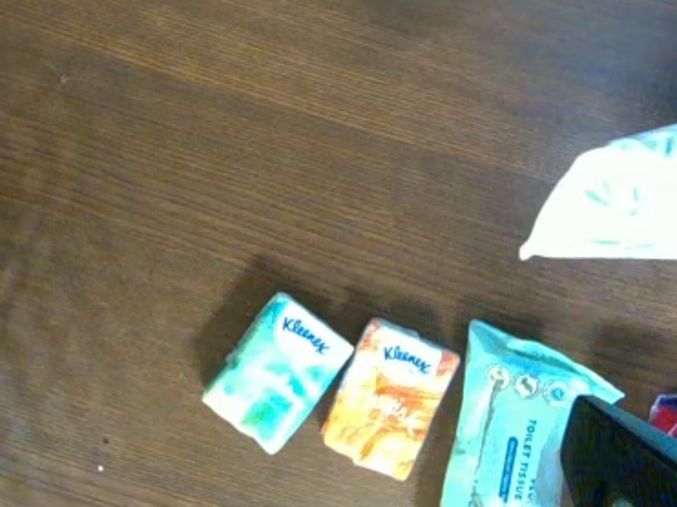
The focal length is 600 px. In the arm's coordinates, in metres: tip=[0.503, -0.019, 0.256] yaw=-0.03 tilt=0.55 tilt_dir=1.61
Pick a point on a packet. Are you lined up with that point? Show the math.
Packet: at (292, 352)
Spot straight below the gripper: (293, 325)
Offset right in the image ≈ -0.001 m
Offset up in the image ≈ -0.015 m
Image right, in the arm's axes = (cos(yaw), sin(yaw)) = (cos(-0.03), sin(-0.03)) = (1.000, -0.030)
Image up, in the arm's axes = (-sin(yaw), cos(yaw)) = (0.030, 1.000)
Move = offset right × image right + offset up × image up = -0.001 × (1.000, -0.030) + (-0.015) × (0.030, 1.000) = (-0.001, -0.015) m
New position = tip + move = (0.503, -0.019) + (-0.001, -0.015) = (0.502, -0.034) m
Distance to move = √((-0.001)² + (-0.015)²) = 0.015 m
Lined up (within 0.02 m)? 0.015 < 0.02, so yes
